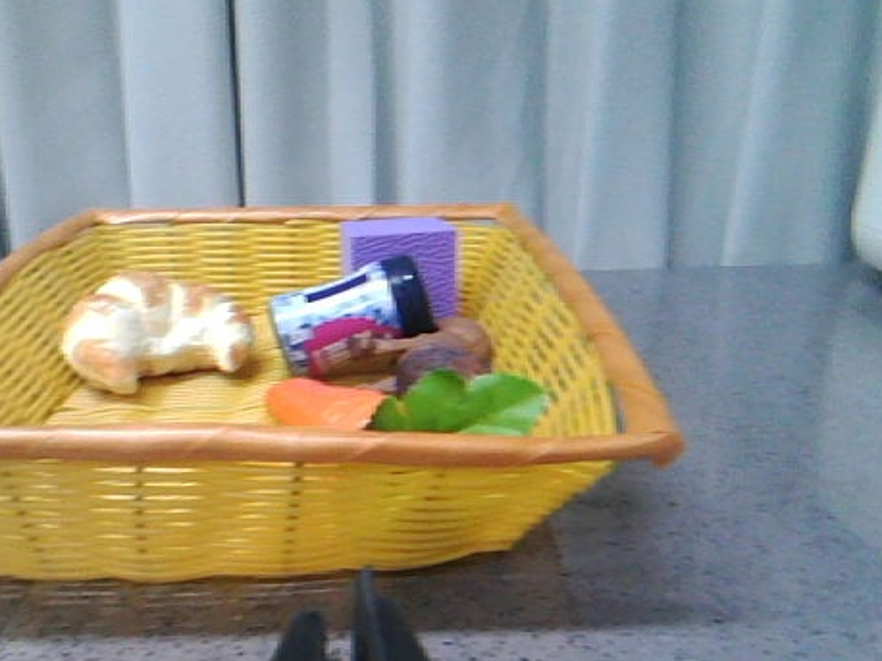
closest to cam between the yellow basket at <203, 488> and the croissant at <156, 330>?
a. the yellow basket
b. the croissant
a.
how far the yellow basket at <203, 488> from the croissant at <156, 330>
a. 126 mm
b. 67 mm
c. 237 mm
c.
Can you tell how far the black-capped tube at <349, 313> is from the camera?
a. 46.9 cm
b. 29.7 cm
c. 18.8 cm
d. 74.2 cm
a.
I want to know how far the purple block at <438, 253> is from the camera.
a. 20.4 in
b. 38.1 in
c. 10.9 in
a.
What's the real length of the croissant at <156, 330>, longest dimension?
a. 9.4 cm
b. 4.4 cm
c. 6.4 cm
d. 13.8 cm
a.
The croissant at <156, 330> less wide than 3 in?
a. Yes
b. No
a.
